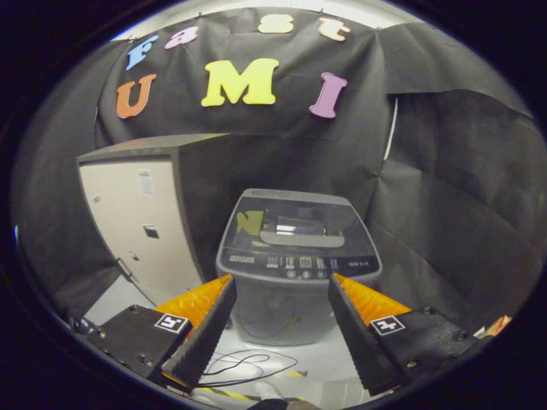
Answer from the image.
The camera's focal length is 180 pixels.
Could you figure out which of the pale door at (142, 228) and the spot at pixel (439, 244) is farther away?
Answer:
the spot at pixel (439, 244)
